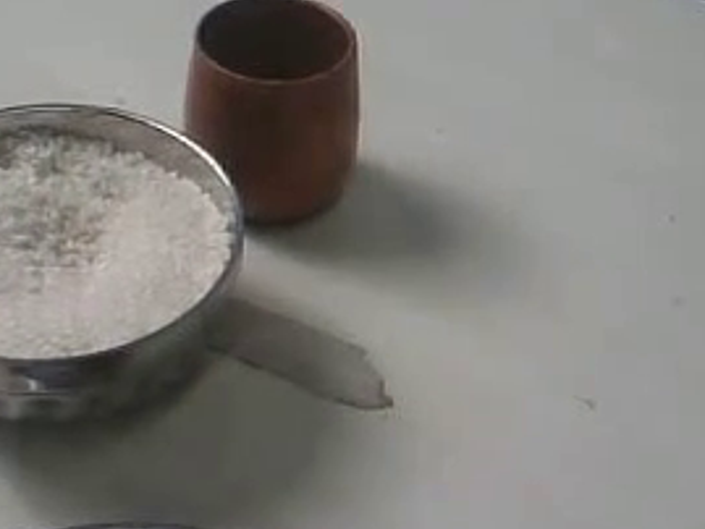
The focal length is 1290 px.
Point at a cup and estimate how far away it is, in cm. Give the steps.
Location: (273, 61)
Edge pixels: (187, 108), (357, 108)
Size in the image = 357 - 187 = 170 px
Physical size ~ 6.9 cm
Depth = focal length * physical size / size in the image = 1290 * 6.9 / 170 = 52.4 cm
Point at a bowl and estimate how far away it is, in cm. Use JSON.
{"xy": [93, 383], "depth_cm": 42.6}
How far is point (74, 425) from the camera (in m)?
0.476
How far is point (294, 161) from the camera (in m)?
0.524
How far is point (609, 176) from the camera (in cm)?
58.6
